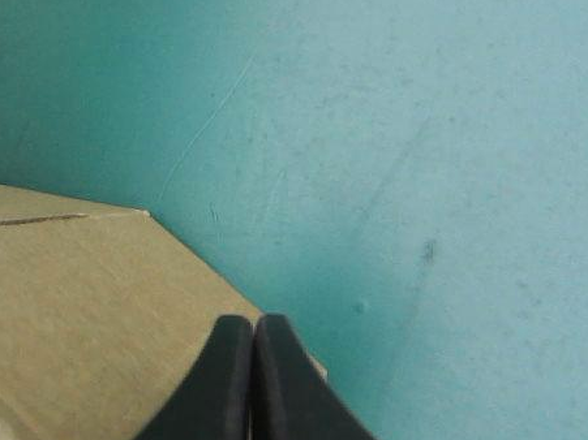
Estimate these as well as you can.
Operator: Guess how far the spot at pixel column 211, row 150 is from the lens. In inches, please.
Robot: 11.4 inches
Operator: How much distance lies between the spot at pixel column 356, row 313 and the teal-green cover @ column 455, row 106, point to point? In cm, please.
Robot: 10.0 centimetres
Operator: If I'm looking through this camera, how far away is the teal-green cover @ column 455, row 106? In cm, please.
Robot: 28.5 centimetres
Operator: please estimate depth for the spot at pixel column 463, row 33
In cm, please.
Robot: 28.7 centimetres
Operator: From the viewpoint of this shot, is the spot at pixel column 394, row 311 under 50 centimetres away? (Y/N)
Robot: Y
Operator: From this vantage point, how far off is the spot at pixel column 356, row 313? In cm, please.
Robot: 28.2 centimetres
